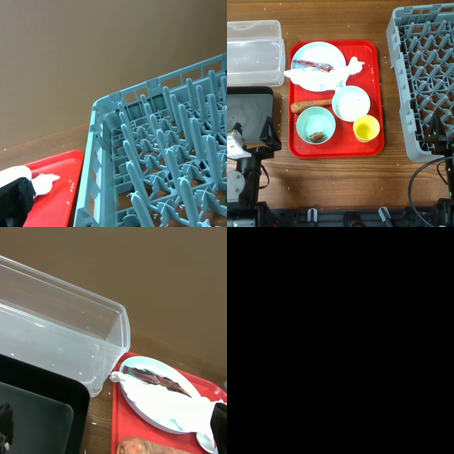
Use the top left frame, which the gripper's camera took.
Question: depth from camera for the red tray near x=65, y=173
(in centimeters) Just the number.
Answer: 43.8

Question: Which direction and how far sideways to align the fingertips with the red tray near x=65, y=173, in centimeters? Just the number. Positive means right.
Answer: -13.8

